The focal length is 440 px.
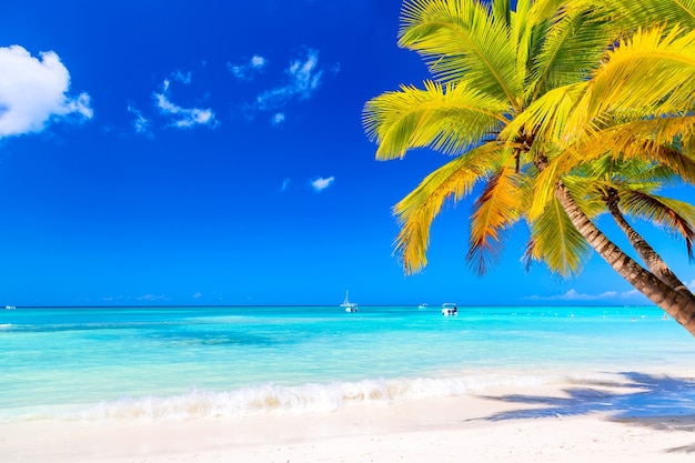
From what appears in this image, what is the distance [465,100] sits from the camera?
4.99 meters

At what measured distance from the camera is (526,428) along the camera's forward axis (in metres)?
6.18

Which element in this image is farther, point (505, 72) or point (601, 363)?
point (601, 363)

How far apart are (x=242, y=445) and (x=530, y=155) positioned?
5304mm

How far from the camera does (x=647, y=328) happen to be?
35906 millimetres

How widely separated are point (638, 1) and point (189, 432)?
7589 millimetres

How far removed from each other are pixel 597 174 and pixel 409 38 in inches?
116

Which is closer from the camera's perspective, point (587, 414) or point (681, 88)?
point (681, 88)

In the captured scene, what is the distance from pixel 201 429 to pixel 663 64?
24.0ft

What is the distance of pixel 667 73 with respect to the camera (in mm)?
2703

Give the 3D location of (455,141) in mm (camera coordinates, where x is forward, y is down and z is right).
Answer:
(5539, -1134, 1366)

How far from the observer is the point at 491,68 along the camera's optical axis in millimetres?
4906

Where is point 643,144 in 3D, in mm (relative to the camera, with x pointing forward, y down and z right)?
(4023, -794, 2711)

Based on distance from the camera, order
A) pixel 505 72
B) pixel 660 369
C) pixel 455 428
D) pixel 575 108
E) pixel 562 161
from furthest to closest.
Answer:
pixel 660 369 → pixel 455 428 → pixel 505 72 → pixel 562 161 → pixel 575 108

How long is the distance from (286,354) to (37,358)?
348 inches

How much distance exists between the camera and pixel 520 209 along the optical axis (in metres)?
6.51

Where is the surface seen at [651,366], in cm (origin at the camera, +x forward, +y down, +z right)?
(1320, 407, 913)

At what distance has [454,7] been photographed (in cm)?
473

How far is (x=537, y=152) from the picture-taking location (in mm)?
4812

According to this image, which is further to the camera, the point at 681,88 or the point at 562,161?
the point at 562,161

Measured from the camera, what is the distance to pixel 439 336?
2523cm

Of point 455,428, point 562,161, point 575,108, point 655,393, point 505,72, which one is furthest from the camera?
point 655,393

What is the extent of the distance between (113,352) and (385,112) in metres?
16.7
